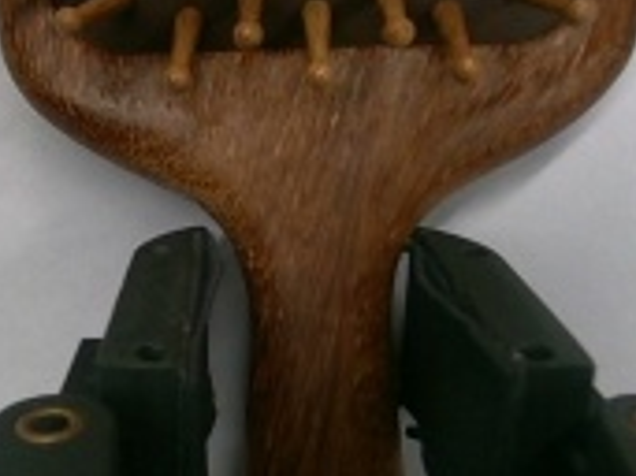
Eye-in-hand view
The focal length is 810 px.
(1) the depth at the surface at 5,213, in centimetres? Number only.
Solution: 11.1
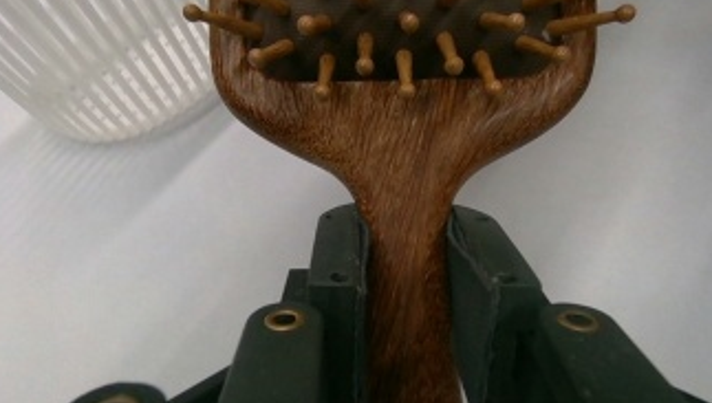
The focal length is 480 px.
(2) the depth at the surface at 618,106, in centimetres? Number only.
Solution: 19.6
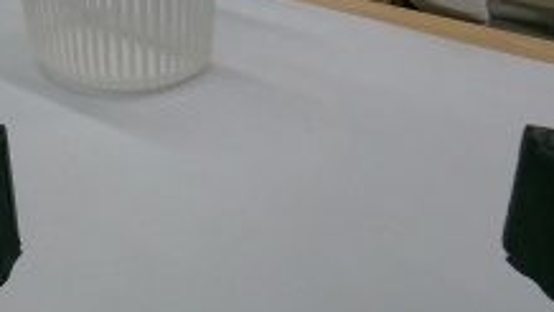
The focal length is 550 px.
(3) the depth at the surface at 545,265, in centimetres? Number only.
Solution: 9.5
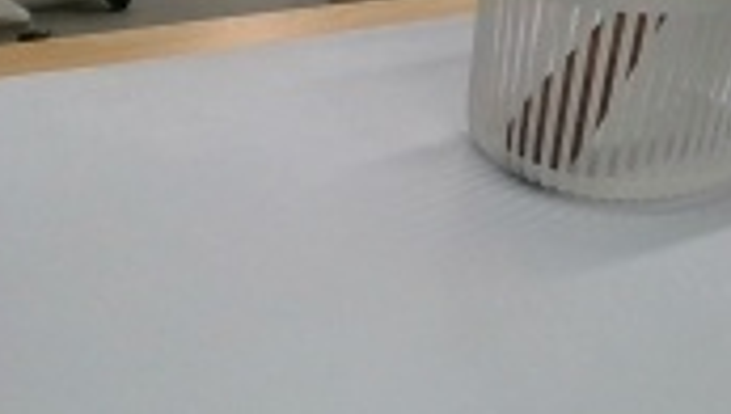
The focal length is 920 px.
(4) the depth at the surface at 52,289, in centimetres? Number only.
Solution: 29.3
